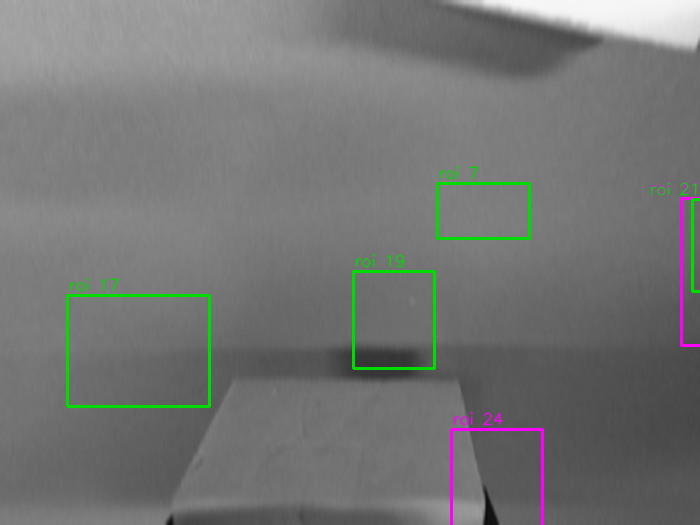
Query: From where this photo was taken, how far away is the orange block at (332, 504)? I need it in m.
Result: Roughly 0.119 m
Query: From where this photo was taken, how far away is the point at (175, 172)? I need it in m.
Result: Roughly 0.191 m
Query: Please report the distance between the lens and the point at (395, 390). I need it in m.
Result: Roughly 0.168 m
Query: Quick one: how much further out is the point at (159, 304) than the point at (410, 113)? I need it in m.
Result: Roughly 0.028 m
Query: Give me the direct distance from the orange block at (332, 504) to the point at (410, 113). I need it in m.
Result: Roughly 0.107 m
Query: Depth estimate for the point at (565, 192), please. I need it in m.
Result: Roughly 0.182 m
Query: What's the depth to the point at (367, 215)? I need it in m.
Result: Roughly 0.190 m
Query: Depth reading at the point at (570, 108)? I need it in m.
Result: Roughly 0.174 m
